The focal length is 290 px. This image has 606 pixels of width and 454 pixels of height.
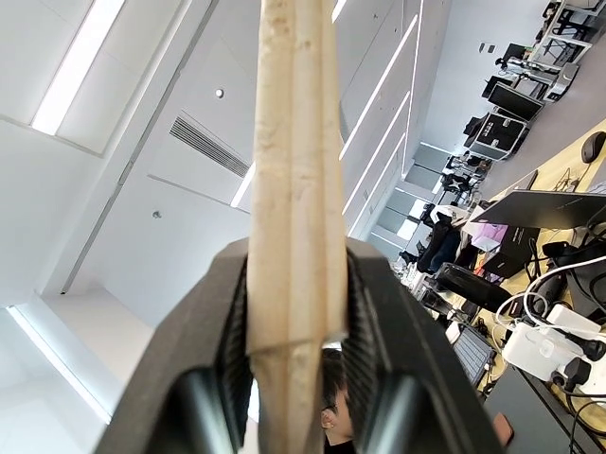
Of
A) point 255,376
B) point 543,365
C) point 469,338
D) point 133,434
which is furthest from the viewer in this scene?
point 469,338

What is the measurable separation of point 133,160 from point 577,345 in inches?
82.36

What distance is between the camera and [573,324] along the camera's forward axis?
0.471 meters

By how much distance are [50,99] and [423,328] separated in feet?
6.317

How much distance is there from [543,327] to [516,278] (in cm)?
56.4

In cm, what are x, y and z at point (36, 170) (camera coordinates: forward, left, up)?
(145.0, 134.3, 32.2)

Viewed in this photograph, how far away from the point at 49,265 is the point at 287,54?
2.193m

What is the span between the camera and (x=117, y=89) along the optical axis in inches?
63.43

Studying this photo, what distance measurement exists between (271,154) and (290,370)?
0.054 m

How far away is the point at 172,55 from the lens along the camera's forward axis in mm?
1689

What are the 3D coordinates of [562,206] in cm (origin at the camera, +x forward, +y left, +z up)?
(60.6, -55.4, 5.8)

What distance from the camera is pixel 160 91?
173.1 cm

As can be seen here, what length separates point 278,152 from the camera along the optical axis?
0.076 meters

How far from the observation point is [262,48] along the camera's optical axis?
0.085 meters

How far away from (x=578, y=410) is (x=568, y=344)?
9.9 cm

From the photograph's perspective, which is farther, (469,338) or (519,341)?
(469,338)

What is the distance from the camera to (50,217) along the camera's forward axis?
1.598 meters

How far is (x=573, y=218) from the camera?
0.662m

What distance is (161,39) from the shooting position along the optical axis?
1676 mm

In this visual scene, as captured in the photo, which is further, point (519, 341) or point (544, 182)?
point (544, 182)

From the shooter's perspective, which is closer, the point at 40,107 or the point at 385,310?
the point at 385,310

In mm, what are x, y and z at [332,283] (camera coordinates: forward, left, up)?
(70, -8, -12)

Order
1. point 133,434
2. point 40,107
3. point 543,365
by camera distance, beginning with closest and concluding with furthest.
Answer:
point 133,434 → point 543,365 → point 40,107
